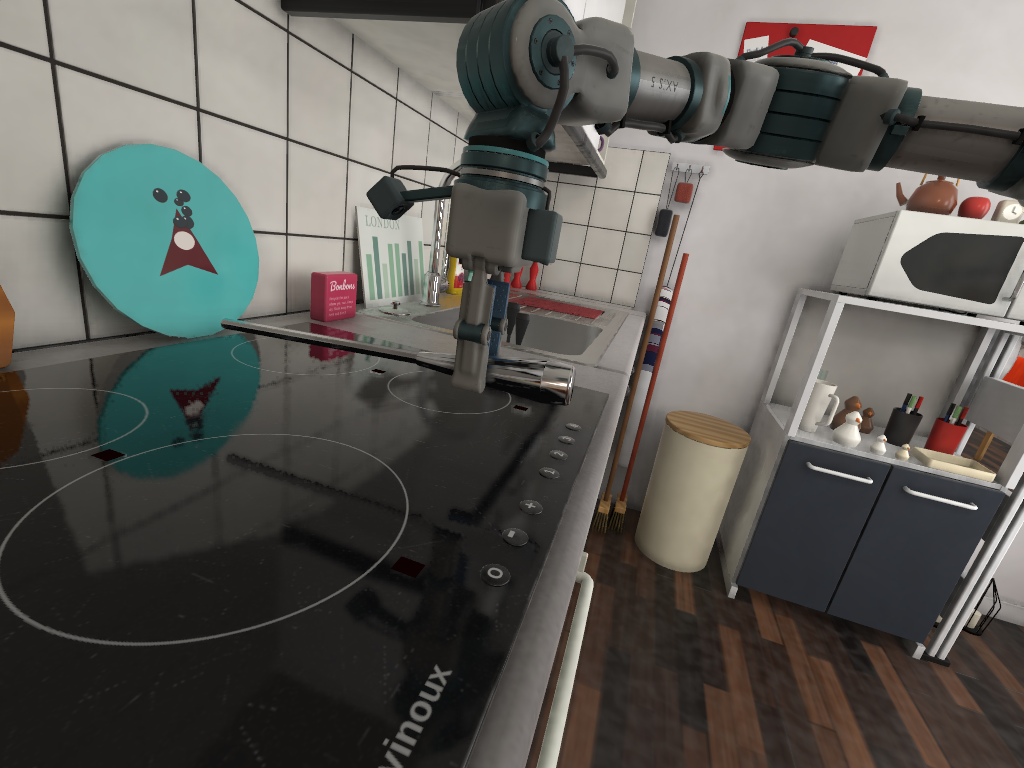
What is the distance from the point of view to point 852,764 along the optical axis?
113.7 cm

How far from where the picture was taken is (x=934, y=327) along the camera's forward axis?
160.5cm

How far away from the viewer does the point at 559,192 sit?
187.8 centimetres

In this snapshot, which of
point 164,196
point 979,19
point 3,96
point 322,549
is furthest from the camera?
point 979,19

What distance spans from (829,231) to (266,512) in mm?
1978

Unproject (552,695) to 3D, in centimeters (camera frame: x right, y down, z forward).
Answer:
(10.5, 81.1, 118.7)

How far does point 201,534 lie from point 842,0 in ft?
7.20

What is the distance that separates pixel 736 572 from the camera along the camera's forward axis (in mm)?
1643

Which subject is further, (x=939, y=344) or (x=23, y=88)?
(x=939, y=344)

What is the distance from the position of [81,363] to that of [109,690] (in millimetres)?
428

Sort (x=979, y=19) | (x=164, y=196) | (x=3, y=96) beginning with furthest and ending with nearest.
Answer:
(x=979, y=19) → (x=164, y=196) → (x=3, y=96)

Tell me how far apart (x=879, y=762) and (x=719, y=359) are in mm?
1273

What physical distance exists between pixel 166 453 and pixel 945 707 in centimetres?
204.2

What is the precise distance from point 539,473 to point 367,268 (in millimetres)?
758

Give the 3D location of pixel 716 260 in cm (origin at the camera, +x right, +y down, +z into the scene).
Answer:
(79.5, -48.0, 177.3)

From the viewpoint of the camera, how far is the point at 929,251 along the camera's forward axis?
126.3 cm

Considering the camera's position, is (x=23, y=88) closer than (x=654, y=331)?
Yes

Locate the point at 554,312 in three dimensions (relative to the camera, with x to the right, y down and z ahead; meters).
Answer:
(0.133, -0.224, 1.428)

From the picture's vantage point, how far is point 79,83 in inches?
18.98

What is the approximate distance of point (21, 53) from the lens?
43.7 cm

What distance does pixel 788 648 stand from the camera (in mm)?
1466

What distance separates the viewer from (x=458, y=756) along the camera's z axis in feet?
0.57

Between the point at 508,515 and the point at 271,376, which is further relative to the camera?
the point at 271,376
